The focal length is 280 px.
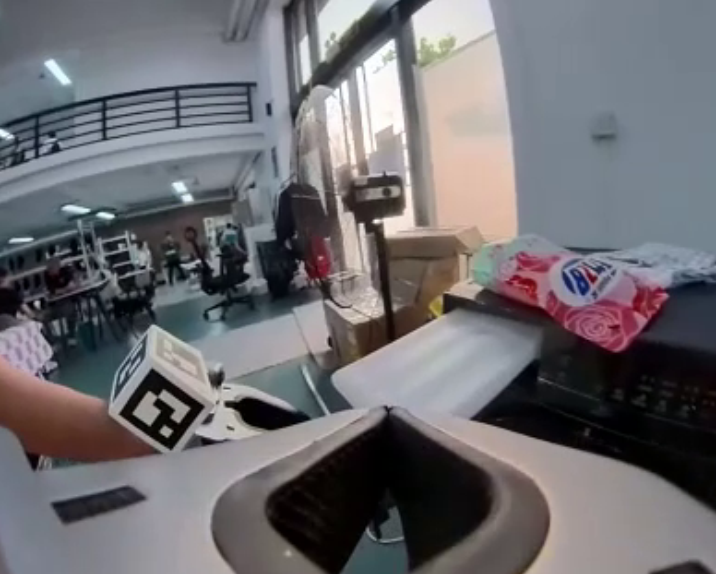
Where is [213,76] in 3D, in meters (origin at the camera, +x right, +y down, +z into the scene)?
(-2.564, -3.522, 3.829)

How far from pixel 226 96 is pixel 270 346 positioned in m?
4.398

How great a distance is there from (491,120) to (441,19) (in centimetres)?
87.4

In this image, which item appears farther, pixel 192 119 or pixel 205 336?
pixel 192 119

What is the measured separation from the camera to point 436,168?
1804 millimetres

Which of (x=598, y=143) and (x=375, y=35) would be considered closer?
(x=598, y=143)

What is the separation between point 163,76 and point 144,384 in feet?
18.708

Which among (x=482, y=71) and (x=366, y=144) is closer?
(x=482, y=71)

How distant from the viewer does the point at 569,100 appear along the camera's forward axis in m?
0.704

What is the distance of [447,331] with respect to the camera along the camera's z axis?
0.437m

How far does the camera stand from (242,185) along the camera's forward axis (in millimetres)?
5235

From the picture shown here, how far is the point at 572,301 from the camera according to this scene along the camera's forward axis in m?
0.305

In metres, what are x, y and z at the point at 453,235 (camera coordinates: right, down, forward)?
(0.496, -0.272, 1.390)

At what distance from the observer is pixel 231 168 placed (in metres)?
4.933

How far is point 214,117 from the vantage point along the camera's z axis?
4069mm

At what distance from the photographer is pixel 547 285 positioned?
1.088 feet

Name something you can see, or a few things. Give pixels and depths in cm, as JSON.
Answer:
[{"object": "drawer", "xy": [447, 351], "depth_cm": 38.4}]

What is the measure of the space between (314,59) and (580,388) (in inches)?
156.32
